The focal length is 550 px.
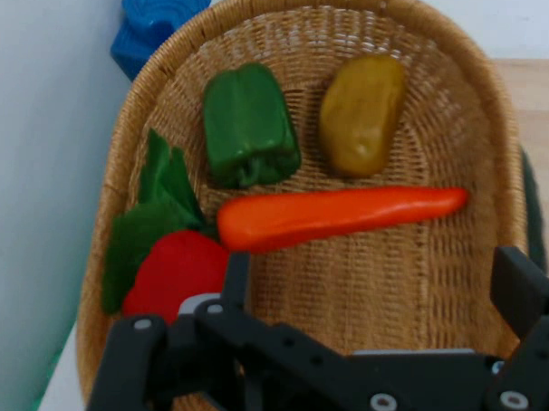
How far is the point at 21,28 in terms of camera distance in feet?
1.377

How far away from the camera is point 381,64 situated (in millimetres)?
387

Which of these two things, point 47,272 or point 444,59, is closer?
point 444,59

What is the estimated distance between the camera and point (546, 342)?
0.108 metres

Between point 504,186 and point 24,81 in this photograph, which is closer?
point 504,186

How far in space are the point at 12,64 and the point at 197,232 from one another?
189 mm

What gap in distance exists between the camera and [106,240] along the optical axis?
36.7 centimetres

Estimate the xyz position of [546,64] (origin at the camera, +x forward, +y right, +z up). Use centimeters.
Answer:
(43.0, 21.3, 11.0)

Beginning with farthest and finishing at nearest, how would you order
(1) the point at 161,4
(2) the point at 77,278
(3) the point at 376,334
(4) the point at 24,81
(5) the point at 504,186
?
(1) the point at 161,4 > (2) the point at 77,278 > (4) the point at 24,81 > (3) the point at 376,334 > (5) the point at 504,186

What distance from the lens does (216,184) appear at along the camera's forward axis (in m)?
0.418

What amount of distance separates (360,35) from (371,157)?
4.19 inches

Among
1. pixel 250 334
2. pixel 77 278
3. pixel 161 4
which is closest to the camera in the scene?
pixel 250 334

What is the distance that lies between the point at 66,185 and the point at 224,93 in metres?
0.167

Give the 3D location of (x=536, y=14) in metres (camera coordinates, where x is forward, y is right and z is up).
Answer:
(0.464, 0.222, 0.162)

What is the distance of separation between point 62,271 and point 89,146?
114mm

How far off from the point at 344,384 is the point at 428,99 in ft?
1.138

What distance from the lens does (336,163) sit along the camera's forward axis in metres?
0.383

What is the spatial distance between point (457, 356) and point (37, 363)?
0.390 metres

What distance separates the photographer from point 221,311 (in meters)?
0.131

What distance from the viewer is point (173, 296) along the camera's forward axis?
33.6 cm

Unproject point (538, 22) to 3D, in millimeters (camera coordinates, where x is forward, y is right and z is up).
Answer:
(462, 222, 155)

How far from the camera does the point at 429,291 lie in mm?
373

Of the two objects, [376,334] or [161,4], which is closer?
[376,334]
